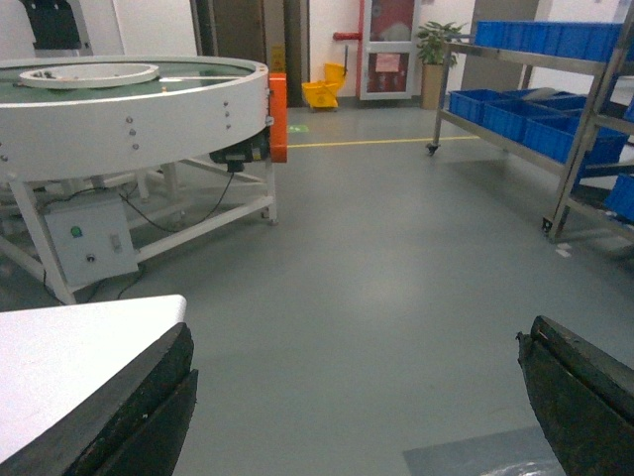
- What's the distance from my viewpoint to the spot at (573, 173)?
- I'd say 200.5 centimeters.
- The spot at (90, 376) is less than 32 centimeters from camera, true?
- no
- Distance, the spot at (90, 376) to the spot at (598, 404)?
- It comes to 45.0 centimeters.
